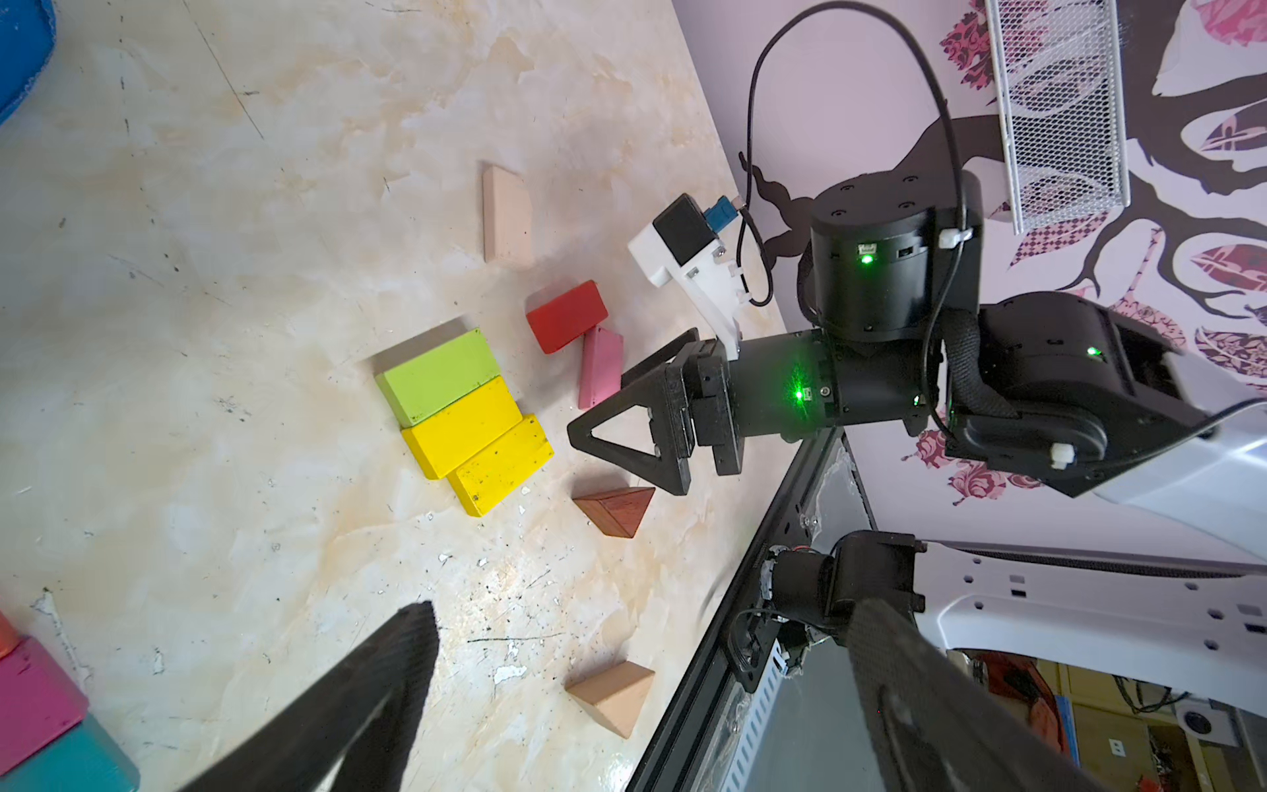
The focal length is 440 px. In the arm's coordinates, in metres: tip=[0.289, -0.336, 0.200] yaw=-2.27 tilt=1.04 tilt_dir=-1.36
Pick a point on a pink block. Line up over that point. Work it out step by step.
Pink block: at (604, 344)
Going straight down, the gripper lands at: (369, 566)
Gap right in the image ≈ 0.137 m
Gap up in the image ≈ 0.141 m
Image right, in the arm's axes = (cos(yaw), sin(yaw)) = (cos(-2.27), sin(-2.27)) = (-0.644, -0.765)
Image up, in the arm's axes = (-sin(yaw), cos(yaw)) = (0.765, -0.644)
Move = gap right × image right + gap up × image up = 0.137 × (-0.644, -0.765) + 0.141 × (0.765, -0.644) = (0.020, -0.196) m
Goal = tip + move = (0.289, -0.336) + (0.020, -0.196) = (0.309, -0.532) m
Length of the move = √(0.020² + (-0.196)²) = 0.197 m
Lined up before the move (within 0.02 m)? 0.197 ≥ 0.02, so no
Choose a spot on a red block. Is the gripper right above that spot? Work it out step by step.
Red block: at (574, 311)
Going straight down, the gripper lands at: (369, 566)
Gap right in the image ≈ 0.107 m
Gap up in the image ≈ 0.158 m
Image right, in the arm's axes = (cos(yaw), sin(yaw)) = (cos(-2.27), sin(-2.27)) = (-0.644, -0.765)
Image up, in the arm's axes = (-sin(yaw), cos(yaw)) = (0.765, -0.644)
Move = gap right × image right + gap up × image up = 0.107 × (-0.644, -0.765) + 0.158 × (0.765, -0.644) = (0.052, -0.184) m
Goal = tip + move = (0.289, -0.336) + (0.052, -0.184) = (0.341, -0.520) m
Length of the move = √(0.052² + (-0.184)²) = 0.191 m
Lined up (within 0.02 m)? 0.191 ≥ 0.02, so no
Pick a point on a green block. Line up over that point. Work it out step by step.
Green block: at (442, 375)
Going straight down, the gripper lands at: (369, 566)
Gap right in the image ≈ 0.017 m
Gap up in the image ≈ 0.093 m
Image right, in the arm's axes = (cos(yaw), sin(yaw)) = (cos(-2.27), sin(-2.27)) = (-0.644, -0.765)
Image up, in the arm's axes = (-sin(yaw), cos(yaw)) = (0.765, -0.644)
Move = gap right × image right + gap up × image up = 0.017 × (-0.644, -0.765) + 0.093 × (0.765, -0.644) = (0.060, -0.073) m
Goal = tip + move = (0.289, -0.336) + (0.060, -0.073) = (0.349, -0.409) m
Length of the move = √(0.060² + (-0.073)²) = 0.094 m
Lined up before the move (within 0.02 m)? 0.094 ≥ 0.02, so no
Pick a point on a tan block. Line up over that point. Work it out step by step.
Tan block: at (614, 691)
Going straight down, the gripper lands at: (369, 566)
Gap right in the image ≈ 0.149 m
Gap up in the image ≈ -0.079 m
Image right, in the arm's axes = (cos(yaw), sin(yaw)) = (cos(-2.27), sin(-2.27)) = (-0.644, -0.765)
Image up, in the arm's axes = (-sin(yaw), cos(yaw)) = (0.765, -0.644)
Move = gap right × image right + gap up × image up = 0.149 × (-0.644, -0.765) + (-0.079) × (0.765, -0.644) = (-0.156, -0.063) m
Goal = tip + move = (0.289, -0.336) + (-0.156, -0.063) = (0.133, -0.399) m
Length of the move = √((-0.156)² + (-0.063)²) = 0.168 m
Lined up before the move (within 0.02 m)? 0.168 ≥ 0.02, so no
